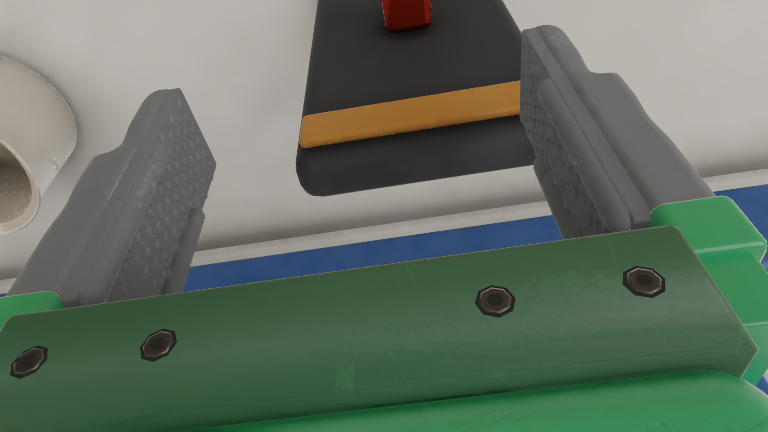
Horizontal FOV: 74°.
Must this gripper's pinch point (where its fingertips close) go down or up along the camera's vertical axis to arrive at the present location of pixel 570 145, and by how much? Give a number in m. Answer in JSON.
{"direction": "down", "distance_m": 0.019}

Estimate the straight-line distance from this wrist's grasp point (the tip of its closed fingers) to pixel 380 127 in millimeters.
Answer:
28

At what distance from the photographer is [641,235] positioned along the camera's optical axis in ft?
0.218

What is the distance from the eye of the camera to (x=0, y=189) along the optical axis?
0.384 m

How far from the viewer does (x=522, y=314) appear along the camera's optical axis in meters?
0.061

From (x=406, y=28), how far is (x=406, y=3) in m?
0.011

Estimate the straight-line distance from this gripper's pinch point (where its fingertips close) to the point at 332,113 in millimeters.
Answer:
40

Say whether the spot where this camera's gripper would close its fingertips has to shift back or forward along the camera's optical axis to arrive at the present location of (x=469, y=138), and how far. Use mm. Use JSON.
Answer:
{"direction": "forward", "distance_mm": 24}

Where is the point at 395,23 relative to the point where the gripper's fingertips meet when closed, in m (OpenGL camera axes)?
(0.013, 0.055, -0.083)

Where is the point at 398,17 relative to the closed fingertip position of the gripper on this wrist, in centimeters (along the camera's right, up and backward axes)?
(1.5, 5.7, -8.2)

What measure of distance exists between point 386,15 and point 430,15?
0.020 m

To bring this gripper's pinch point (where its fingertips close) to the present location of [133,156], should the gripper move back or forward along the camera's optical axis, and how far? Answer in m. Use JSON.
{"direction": "back", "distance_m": 0.030}

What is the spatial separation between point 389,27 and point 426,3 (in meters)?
0.020

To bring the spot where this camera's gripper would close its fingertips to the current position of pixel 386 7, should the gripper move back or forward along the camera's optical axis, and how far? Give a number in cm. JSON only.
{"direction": "forward", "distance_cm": 7.9}

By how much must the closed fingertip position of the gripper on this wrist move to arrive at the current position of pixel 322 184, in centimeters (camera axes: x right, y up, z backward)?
(-1.4, -2.2, -3.1)

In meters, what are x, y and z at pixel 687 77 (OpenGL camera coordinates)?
(0.228, 0.104, -0.383)

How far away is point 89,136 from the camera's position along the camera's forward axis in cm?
39.4

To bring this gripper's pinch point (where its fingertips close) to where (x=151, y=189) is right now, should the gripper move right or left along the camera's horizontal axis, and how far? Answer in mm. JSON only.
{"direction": "left", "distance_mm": 44}

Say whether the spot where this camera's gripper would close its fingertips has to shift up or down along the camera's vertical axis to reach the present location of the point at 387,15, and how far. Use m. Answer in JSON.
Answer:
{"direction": "up", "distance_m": 0.057}

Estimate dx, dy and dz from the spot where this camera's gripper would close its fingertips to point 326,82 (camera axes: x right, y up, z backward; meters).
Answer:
(-0.016, 0.023, -0.065)
